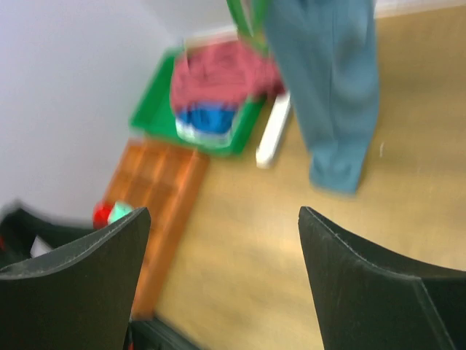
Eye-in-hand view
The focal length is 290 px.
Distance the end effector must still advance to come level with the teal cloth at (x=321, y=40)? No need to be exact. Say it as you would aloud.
Twenty-three centimetres
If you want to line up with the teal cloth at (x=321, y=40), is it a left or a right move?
Right
